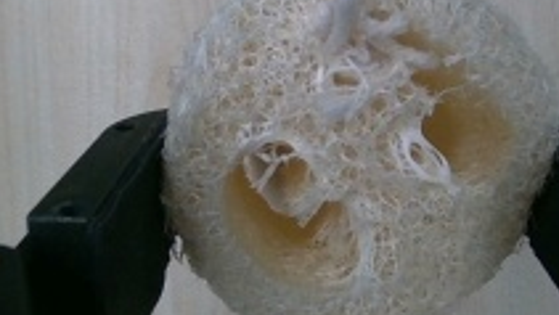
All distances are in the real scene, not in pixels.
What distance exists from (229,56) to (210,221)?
0.074ft

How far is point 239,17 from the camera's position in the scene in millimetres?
69

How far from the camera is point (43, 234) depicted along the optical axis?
68mm

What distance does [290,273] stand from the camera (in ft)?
0.254

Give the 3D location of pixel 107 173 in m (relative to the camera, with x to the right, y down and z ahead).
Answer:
(-0.023, 0.002, 0.078)

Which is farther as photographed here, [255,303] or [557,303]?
[557,303]

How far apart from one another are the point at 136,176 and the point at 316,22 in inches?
1.26

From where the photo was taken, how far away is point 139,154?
0.084 meters

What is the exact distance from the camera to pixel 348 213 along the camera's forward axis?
7.6 cm

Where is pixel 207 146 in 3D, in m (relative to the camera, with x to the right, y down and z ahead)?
(-0.009, -0.001, 0.072)

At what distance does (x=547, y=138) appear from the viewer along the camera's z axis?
7.8 cm

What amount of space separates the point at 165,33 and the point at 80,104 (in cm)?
3.5

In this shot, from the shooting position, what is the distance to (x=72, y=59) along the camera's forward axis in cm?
18.2

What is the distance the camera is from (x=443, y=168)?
0.074m

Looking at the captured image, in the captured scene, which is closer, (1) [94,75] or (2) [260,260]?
(2) [260,260]

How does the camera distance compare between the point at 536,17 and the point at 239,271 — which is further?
the point at 536,17

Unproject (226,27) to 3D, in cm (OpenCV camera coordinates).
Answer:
(-0.6, -1.6, 7.0)

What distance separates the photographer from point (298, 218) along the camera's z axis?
0.079 metres

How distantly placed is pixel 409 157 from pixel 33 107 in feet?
0.480

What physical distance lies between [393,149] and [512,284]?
0.130 meters

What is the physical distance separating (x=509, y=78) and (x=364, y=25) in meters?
0.020
